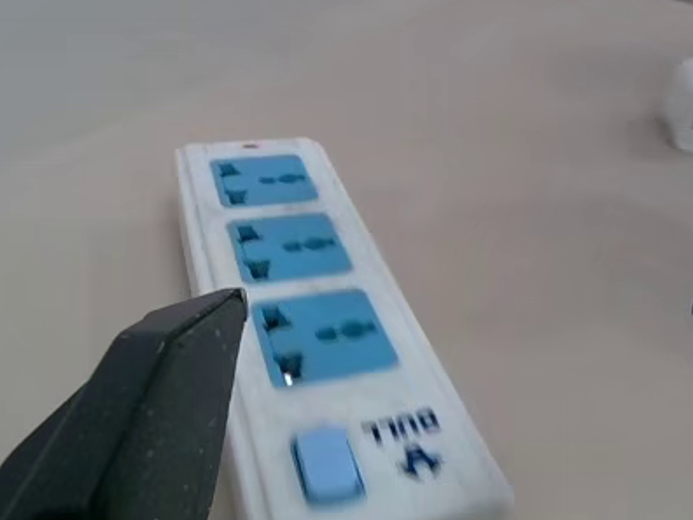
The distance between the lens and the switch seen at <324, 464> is 15.0 cm.
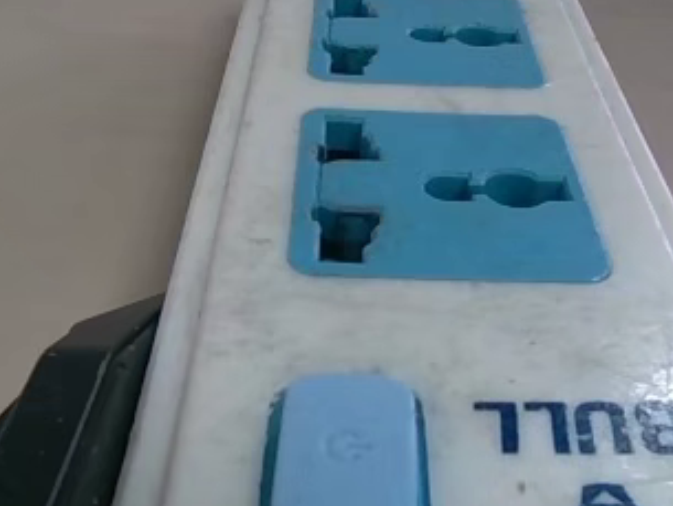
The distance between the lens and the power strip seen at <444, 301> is 8.5 cm.
